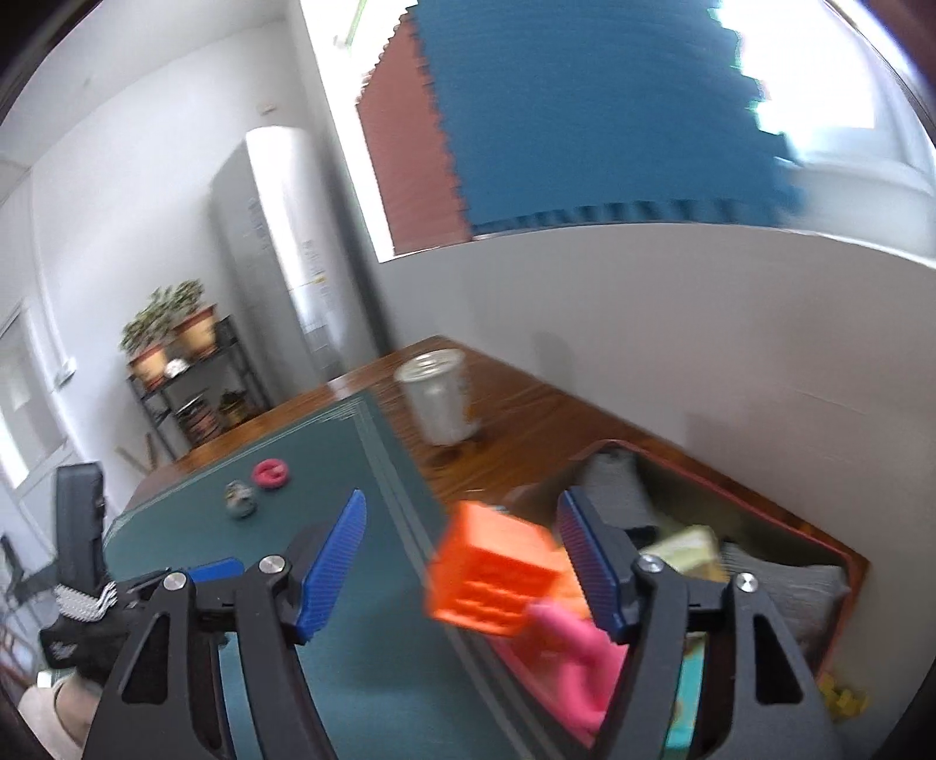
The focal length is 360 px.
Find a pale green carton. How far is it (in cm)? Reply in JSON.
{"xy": [685, 544], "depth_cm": 14.6}
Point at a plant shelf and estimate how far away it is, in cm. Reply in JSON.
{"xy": [182, 363], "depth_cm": 130.1}
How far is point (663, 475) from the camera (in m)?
0.246
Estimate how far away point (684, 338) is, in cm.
26.7
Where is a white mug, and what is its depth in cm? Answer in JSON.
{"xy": [439, 404], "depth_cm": 41.6}
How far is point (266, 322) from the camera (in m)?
1.427
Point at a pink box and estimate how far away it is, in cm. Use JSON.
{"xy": [687, 505], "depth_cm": 23.1}
